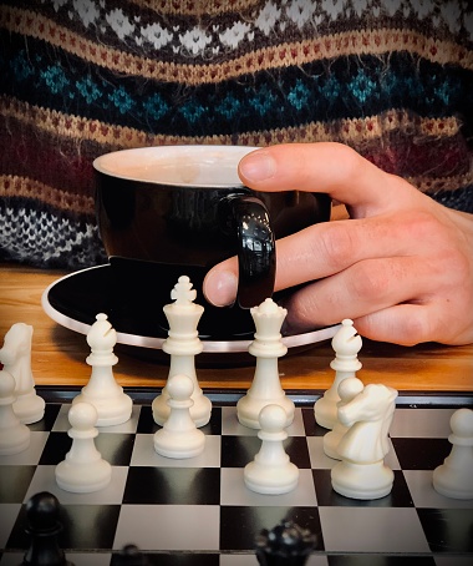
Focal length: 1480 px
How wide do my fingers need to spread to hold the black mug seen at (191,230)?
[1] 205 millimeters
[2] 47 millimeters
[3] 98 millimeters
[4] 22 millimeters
3
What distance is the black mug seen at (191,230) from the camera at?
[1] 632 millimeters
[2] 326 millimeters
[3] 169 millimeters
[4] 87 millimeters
1
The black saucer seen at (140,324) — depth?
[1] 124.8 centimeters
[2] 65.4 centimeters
2
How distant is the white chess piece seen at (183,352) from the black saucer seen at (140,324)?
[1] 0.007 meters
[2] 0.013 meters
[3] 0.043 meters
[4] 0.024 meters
3
